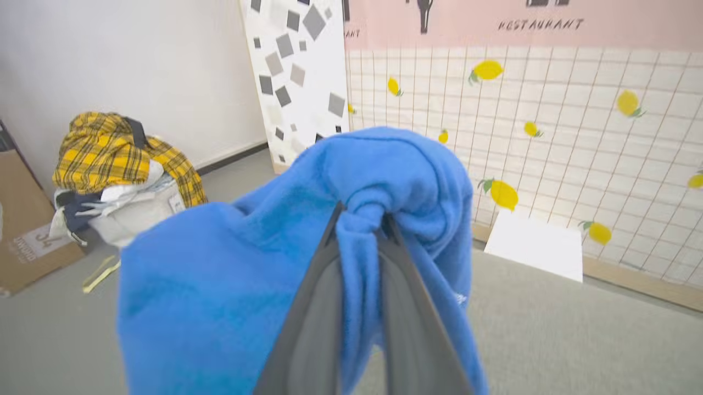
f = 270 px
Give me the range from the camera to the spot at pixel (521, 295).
13.2 inches
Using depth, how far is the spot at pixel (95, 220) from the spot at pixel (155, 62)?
31.3 inches
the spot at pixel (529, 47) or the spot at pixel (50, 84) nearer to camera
the spot at pixel (529, 47)
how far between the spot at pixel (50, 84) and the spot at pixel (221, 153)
30.9 inches
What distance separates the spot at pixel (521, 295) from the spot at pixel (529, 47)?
23.3 inches
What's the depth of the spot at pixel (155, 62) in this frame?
49.1 inches
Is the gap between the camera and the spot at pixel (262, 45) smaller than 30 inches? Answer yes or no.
no
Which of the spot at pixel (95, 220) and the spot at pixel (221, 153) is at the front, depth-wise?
the spot at pixel (95, 220)
